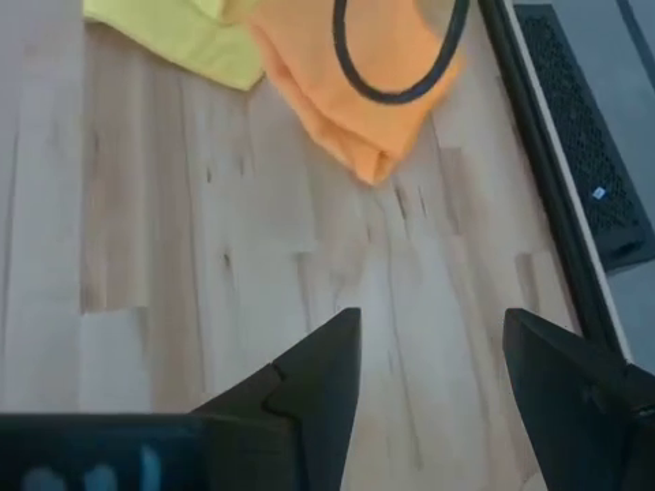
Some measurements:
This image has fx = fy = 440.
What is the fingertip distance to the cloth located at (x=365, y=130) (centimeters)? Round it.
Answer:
30
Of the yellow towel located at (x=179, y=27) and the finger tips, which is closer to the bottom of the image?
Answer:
the finger tips
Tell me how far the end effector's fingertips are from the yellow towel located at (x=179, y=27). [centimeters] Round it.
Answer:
42
